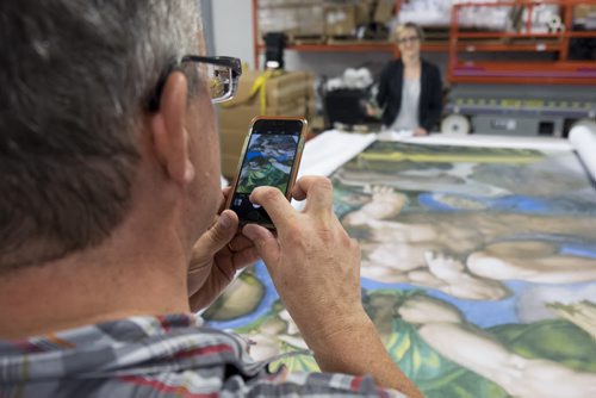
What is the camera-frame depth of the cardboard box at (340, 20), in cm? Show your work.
Opposite edges: (324, 20), (355, 20)
Real size across the line of sight: about 22.6 cm
Apparent size = 355 - 324 = 31 px
Focal length: about 540 px
Depth = focal length * real size / apparent size = 540 * 22.6 / 31 = 393.7 cm
